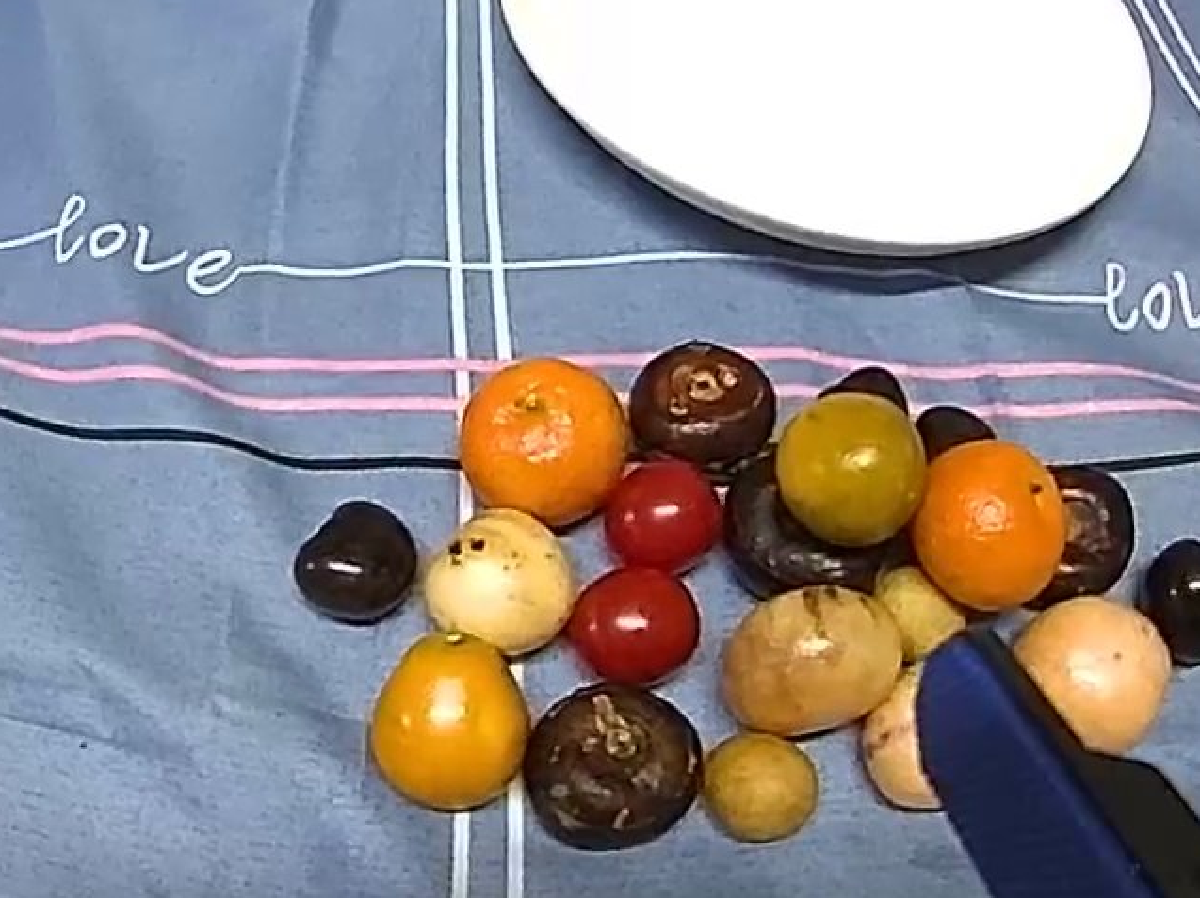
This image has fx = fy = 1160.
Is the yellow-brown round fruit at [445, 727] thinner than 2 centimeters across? No
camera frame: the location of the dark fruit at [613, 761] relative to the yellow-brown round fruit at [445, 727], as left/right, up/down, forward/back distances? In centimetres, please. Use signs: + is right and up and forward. (4, -1, 0)
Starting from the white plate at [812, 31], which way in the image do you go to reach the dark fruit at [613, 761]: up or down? down
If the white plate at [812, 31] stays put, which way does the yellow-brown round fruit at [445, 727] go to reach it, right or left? right
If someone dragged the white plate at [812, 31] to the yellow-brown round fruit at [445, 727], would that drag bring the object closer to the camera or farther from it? closer
